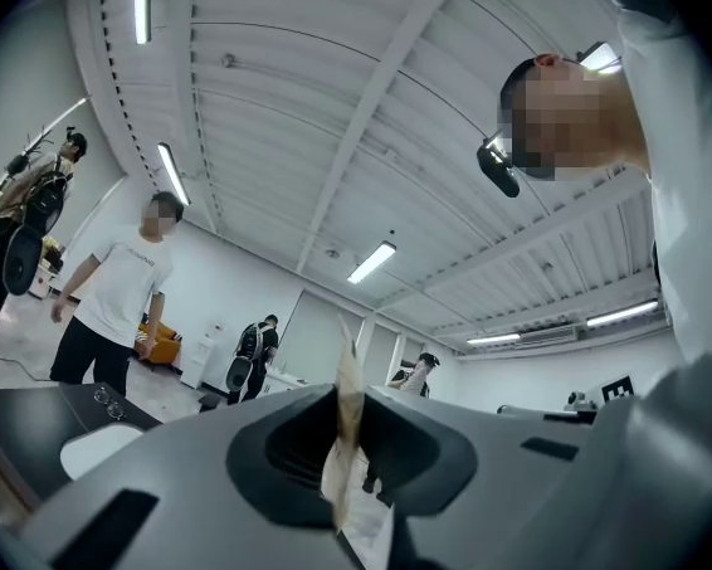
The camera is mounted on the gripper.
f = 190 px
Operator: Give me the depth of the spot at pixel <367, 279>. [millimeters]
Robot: Around 3518 millimeters.
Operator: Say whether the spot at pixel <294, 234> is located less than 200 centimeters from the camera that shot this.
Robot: No.
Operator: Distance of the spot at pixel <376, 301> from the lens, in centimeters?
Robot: Around 414.4 centimeters.
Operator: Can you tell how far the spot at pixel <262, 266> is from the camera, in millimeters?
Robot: Around 3557 millimeters.
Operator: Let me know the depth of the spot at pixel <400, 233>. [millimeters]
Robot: Around 2313 millimeters.
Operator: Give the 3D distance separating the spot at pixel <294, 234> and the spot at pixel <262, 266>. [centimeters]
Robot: Around 117.3 centimeters.
